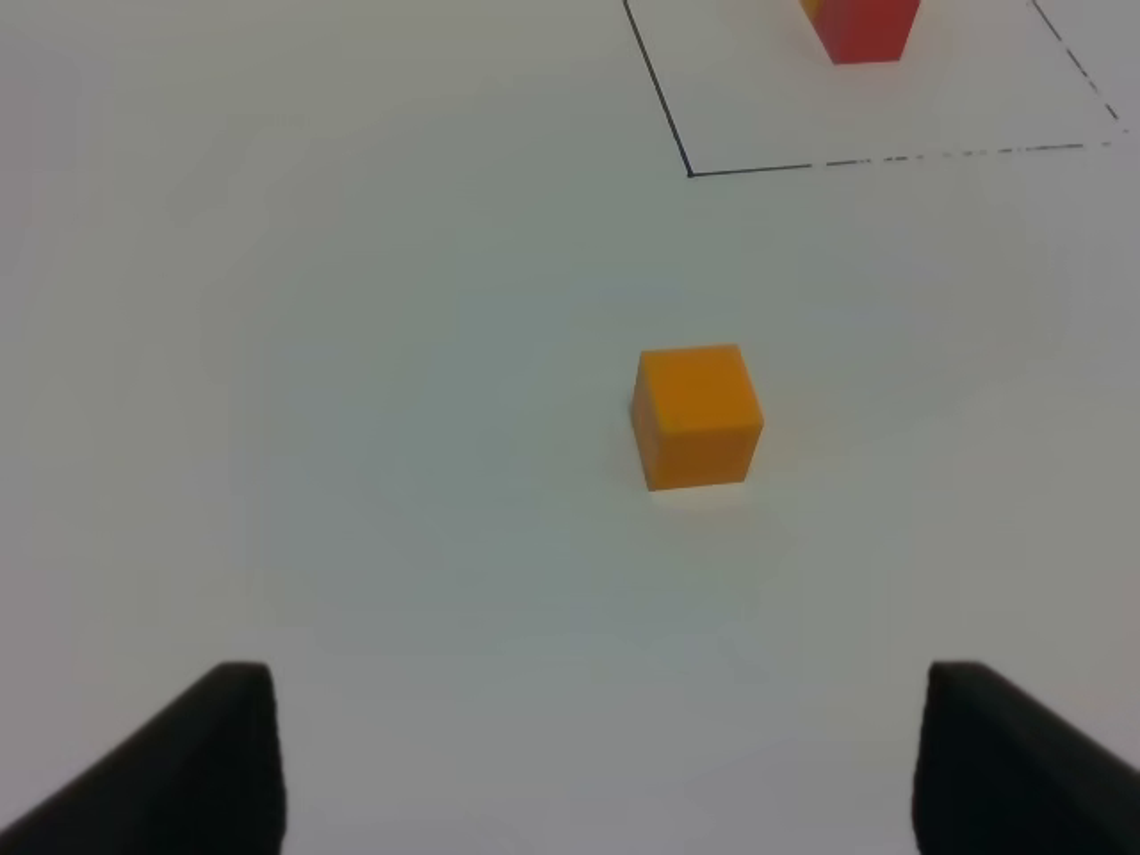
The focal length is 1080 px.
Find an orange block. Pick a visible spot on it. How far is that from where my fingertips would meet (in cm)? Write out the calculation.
Where the fingertips would meet: pixel (609, 697), depth ≈ 12.4 cm
Orange block: pixel (699, 419), depth ≈ 39.3 cm
Ahead = object depth - fingertip depth = 39.3 - 12.4 = 26.9 cm
Right of the fingertips ≈ 4.0 cm
Down from the fingertips ≈ -3.5 cm
Total distance = sqrt(ahead^2 + right^2 + down^2) = sqrt(26.9^2 + 4.0^2 + (-3.5)^2) = 27.4 cm
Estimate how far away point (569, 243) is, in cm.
51.0
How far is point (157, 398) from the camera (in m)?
0.430
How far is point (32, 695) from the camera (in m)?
0.348
